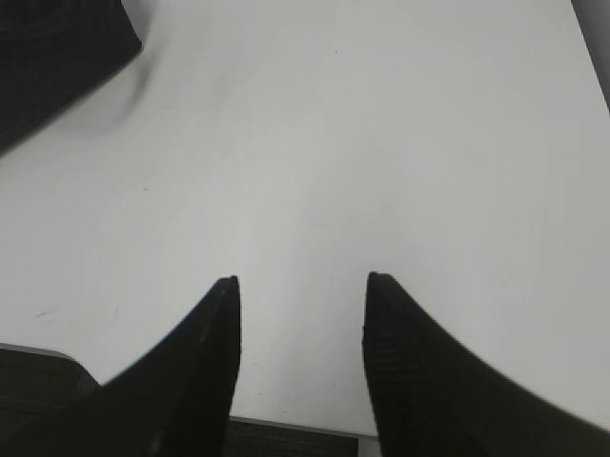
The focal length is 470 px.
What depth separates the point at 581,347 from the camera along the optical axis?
340 millimetres

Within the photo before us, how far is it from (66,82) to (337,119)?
25.1 centimetres

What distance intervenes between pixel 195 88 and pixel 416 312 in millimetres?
430

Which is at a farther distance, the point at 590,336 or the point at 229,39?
the point at 229,39

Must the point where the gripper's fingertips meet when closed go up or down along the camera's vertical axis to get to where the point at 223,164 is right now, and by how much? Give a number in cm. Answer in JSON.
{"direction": "up", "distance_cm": 6.8}

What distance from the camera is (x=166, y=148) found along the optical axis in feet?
1.42

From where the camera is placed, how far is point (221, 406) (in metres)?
0.10

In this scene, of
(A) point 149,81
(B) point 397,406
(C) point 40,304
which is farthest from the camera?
(A) point 149,81

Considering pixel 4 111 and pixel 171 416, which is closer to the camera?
pixel 171 416

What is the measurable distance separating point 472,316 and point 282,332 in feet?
0.47

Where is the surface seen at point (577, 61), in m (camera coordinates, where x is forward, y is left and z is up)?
(0.523, -0.300, 0.166)

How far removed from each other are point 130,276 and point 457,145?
0.31 m

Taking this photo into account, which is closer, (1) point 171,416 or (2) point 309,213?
(1) point 171,416

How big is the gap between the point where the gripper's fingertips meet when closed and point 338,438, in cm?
22.8

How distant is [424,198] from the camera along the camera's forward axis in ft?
1.35

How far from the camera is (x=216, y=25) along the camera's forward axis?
536 millimetres

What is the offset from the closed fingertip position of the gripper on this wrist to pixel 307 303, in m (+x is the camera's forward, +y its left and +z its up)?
(0.234, -0.001, -0.045)

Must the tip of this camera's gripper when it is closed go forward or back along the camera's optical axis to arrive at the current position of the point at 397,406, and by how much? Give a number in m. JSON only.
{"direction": "back", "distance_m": 0.030}

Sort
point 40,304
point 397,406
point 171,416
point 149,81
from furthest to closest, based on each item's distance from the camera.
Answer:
point 149,81
point 40,304
point 397,406
point 171,416

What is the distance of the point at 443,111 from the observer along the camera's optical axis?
1.549 ft

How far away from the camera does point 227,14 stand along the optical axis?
0.55 m

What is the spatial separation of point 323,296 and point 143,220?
0.532 feet

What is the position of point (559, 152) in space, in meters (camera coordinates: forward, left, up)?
(0.445, -0.239, 0.055)

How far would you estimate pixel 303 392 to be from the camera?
31.9 centimetres

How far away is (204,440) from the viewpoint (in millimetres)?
80

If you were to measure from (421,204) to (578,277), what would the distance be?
0.13 m

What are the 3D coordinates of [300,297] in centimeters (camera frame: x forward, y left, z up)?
(35.7, 0.5, -6.6)
